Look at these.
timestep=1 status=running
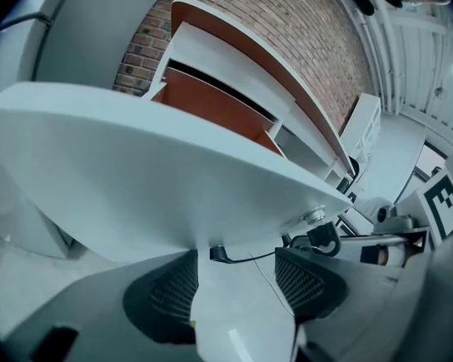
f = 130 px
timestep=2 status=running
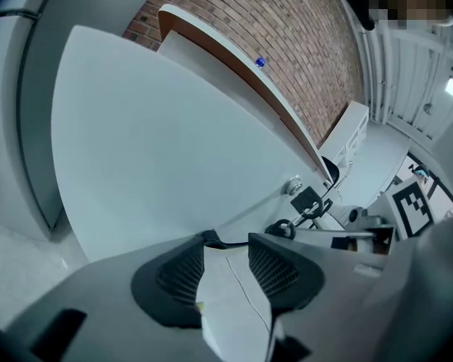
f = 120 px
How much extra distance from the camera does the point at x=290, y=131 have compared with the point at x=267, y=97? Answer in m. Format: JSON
{"value_m": 0.135}
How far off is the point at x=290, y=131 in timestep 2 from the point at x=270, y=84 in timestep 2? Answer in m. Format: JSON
{"value_m": 0.226}
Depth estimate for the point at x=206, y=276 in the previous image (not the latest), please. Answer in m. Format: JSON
{"value_m": 0.439}
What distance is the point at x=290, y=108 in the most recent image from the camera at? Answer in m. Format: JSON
{"value_m": 0.224}
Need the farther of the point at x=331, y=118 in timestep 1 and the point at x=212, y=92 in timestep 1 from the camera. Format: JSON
{"value": "point at x=331, y=118 in timestep 1"}
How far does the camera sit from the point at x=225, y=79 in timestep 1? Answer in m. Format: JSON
{"value_m": 0.213}
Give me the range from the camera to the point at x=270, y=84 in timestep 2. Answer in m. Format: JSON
{"value_m": 0.175}
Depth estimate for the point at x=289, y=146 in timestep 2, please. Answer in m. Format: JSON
{"value_m": 0.409}
